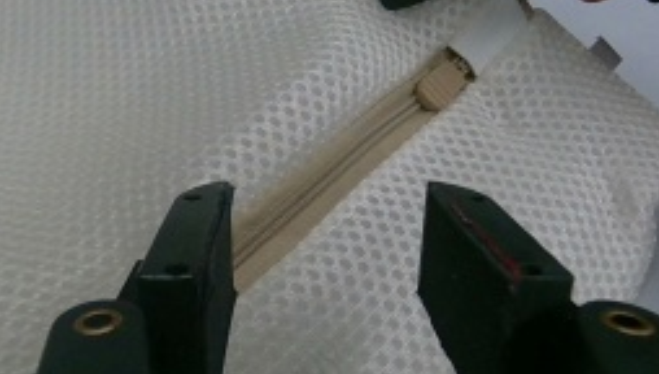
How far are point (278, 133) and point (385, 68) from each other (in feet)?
0.13

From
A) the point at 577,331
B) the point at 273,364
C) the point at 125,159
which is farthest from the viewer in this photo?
the point at 125,159

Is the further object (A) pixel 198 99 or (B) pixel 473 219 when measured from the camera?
(A) pixel 198 99

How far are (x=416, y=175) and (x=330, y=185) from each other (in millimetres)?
25

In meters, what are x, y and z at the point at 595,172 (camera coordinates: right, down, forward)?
(0.083, -0.004, 0.186)

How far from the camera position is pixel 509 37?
7.58 inches

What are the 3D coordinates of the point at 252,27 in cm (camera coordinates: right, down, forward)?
(-2.4, -5.0, 17.6)

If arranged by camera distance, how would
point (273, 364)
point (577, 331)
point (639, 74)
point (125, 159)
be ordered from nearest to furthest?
1. point (577, 331)
2. point (273, 364)
3. point (125, 159)
4. point (639, 74)

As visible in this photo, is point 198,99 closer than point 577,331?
No

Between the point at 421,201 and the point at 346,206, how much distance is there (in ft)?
0.08

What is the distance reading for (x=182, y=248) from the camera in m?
0.08

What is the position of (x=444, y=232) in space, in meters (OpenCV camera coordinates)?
(0.019, 0.007, 0.094)

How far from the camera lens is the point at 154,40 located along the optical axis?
0.18 meters

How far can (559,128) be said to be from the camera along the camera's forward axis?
18.8 cm

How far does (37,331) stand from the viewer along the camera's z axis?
0.423 feet

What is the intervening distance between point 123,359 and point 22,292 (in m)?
0.10

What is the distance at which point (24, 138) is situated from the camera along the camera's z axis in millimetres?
172

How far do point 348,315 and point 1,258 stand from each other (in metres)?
0.10

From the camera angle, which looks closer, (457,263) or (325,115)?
(457,263)

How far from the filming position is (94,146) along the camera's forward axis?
17.0 cm

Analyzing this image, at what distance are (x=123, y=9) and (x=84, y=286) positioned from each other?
98mm

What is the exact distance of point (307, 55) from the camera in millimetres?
167

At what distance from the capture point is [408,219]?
16.0 centimetres
